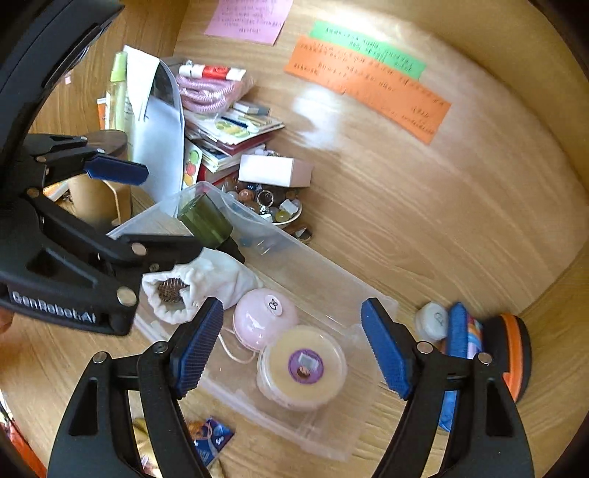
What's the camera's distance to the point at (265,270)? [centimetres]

27.6 cm

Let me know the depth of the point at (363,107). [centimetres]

22.7 cm

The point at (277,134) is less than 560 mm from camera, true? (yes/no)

Yes

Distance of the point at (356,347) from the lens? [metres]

0.244 m

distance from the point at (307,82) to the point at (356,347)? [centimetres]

33.6 cm

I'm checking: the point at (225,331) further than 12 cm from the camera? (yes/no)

Yes

